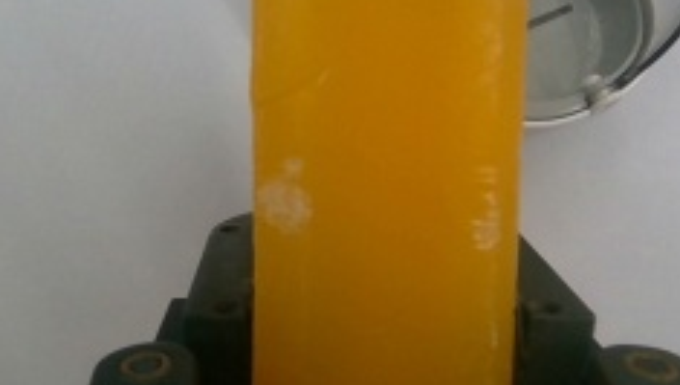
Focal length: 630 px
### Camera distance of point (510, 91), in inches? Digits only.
2.8

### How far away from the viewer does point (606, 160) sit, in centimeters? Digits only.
21.8

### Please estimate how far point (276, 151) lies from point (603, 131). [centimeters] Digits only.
17.8

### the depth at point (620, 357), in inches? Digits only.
2.9

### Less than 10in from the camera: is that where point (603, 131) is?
yes

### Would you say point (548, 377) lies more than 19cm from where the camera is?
no

